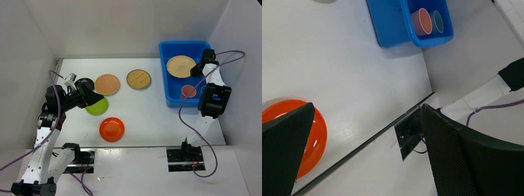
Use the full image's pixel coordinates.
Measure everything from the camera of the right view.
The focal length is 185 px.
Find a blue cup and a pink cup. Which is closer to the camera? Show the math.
Blue cup: at (438, 21), depth ~ 69.6 cm
Pink cup: at (422, 21), depth ~ 60.9 cm
Comparison: 60.9 < 69.6
Closer: pink cup
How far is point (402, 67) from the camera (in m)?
0.71
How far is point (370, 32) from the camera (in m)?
0.60
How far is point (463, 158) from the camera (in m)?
0.07
